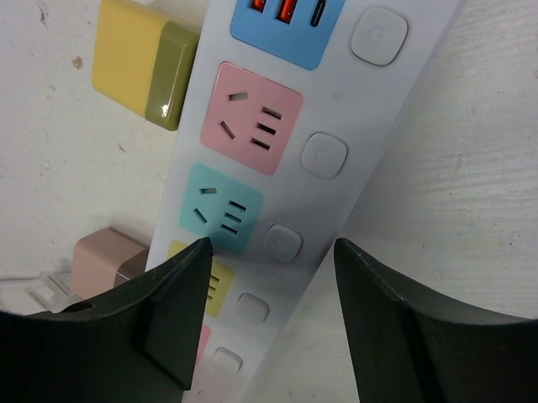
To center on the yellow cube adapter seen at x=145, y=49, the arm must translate left.
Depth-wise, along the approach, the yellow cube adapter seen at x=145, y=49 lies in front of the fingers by 0.046 m.
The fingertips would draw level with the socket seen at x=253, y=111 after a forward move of 0.024 m.
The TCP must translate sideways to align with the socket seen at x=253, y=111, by 0.007 m to the left.
